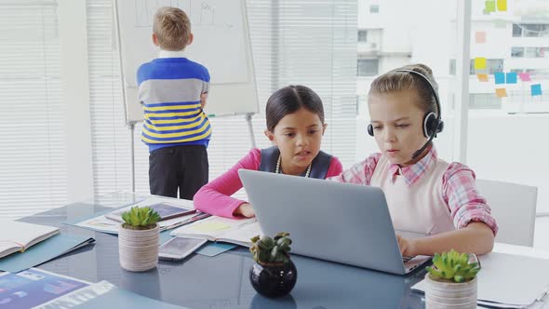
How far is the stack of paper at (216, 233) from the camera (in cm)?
137.2
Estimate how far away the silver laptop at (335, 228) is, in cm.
108.0
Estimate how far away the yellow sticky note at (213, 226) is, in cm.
140.9
